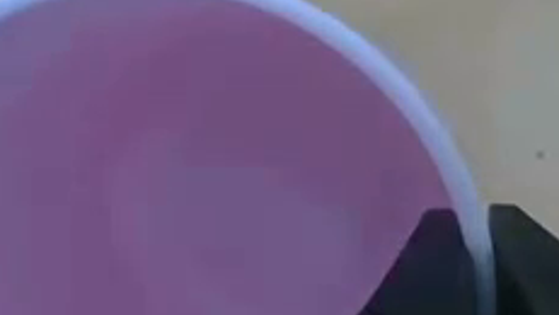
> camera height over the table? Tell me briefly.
The camera is 19.1 centimeters above the table.
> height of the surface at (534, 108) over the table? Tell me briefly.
Measured up from the table, the surface at (534, 108) is at 0.0 centimeters.
